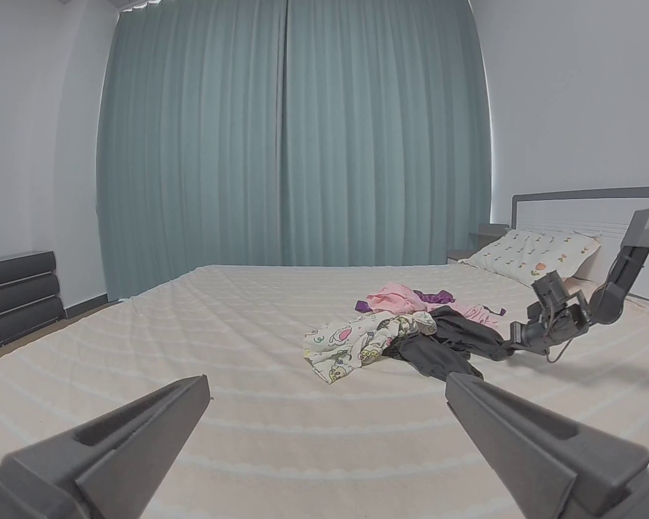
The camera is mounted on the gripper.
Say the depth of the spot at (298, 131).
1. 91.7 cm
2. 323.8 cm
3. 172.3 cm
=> 3
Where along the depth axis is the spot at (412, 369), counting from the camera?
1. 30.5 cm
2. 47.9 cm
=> 2
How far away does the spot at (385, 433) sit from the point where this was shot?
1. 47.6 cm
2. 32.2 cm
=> 2
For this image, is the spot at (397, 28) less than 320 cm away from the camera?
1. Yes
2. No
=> 1
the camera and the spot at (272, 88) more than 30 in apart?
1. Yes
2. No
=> 1
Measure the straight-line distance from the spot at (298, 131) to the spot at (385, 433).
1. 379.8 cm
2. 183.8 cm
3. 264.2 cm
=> 2
